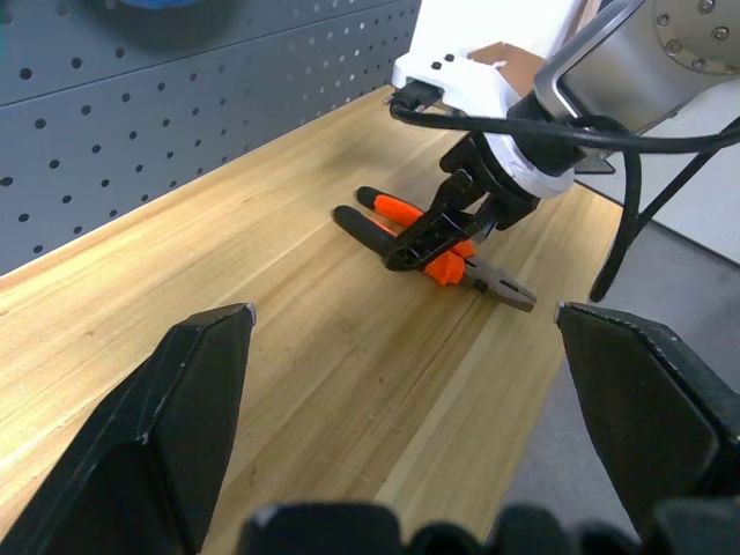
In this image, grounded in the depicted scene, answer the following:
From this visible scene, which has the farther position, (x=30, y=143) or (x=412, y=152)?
(x=412, y=152)

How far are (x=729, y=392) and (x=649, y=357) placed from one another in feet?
0.037

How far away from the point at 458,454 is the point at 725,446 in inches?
7.91

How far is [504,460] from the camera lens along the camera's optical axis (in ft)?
0.821

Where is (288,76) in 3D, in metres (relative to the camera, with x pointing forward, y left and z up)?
(0.373, 0.066, 0.168)

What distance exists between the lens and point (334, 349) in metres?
0.273

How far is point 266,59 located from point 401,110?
0.166m

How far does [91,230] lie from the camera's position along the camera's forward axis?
0.289m

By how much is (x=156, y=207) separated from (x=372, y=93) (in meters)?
0.289

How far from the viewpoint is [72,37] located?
216 millimetres

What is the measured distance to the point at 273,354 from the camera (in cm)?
26.2

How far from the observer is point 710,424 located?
61 mm

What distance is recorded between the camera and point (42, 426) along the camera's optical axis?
208mm

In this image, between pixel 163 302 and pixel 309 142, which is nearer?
pixel 163 302

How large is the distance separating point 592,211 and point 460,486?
1.066 feet

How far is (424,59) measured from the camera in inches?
9.77

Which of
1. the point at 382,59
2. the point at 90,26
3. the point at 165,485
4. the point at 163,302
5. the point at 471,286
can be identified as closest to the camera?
the point at 165,485

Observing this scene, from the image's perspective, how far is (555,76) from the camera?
0.217 metres

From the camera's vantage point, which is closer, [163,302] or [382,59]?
[163,302]

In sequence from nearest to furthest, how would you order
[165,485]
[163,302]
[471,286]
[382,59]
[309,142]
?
[165,485] < [163,302] < [471,286] < [309,142] < [382,59]

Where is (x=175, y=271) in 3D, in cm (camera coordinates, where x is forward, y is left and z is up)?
(28.4, 12.1, 0.6)

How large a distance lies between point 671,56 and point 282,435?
0.247m

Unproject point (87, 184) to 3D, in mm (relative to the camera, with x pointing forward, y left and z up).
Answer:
(268, 167, 57)
